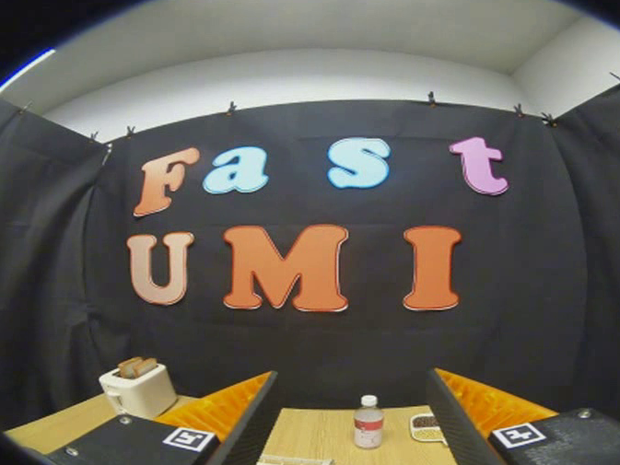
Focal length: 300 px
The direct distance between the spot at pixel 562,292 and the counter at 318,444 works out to 36.5 in.
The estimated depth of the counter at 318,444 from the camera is 21.1 in.
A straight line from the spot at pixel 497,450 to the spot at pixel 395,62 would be 73.5 in long.
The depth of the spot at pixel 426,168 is 34.2 in.
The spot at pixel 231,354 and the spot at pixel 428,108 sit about 45.0 in from each other.
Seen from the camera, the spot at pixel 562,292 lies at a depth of 28.6 in.
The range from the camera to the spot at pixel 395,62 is 55.7 in.
